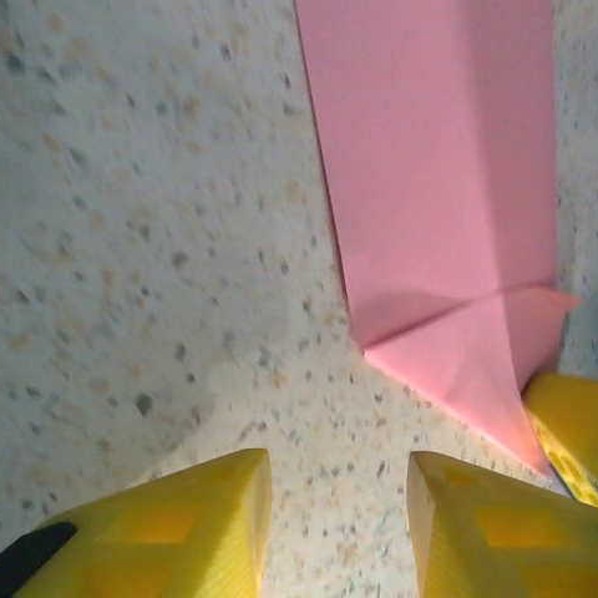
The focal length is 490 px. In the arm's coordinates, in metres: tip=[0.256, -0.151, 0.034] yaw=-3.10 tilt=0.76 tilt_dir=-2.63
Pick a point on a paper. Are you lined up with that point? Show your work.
Paper: pixel (437, 163)
Spot straight below the gripper: (268, 433)
Offset right in the picture ~ 0.056 m
Offset up in the picture ~ 0.065 m
Picture right, in the arm's axes = (cos(yaw), sin(yaw)) = (cos(-3.10), sin(-3.10)) = (-0.999, -0.042)
Picture up, in the arm's axes = (-sin(yaw), cos(yaw)) = (0.042, -0.999)
Move = offset right * picture right + offset up * picture up = 0.056 * (-0.999, -0.042) + 0.065 * (0.042, -0.999) = (-0.053, -0.067) m
Goal = tip + move = (0.256, -0.151) + (-0.053, -0.067) = (0.203, -0.218) m
Length of the move = sqrt((-0.053)**2 + (-0.067)**2) = 0.085 m
Lined up (within 0.02 m)? 0.085 >= 0.02, so no
